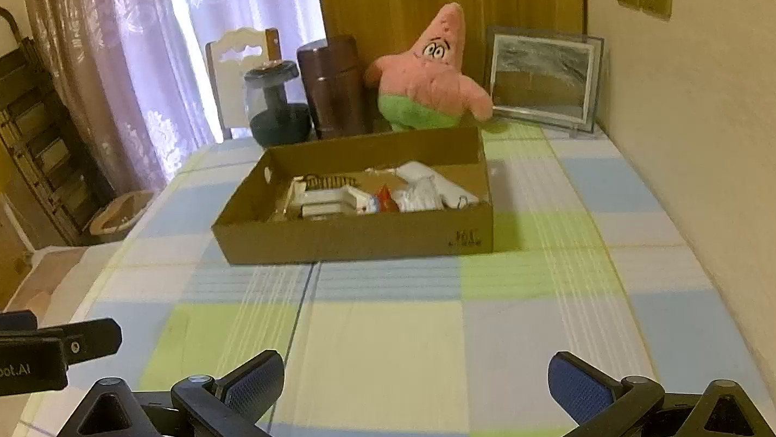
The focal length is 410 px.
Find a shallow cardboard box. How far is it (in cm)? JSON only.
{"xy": [244, 230], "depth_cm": 45.2}
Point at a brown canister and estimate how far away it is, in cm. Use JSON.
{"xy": [331, 73], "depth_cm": 64.3}
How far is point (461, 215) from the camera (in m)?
0.423
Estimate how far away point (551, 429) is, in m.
0.292
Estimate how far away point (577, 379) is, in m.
0.110
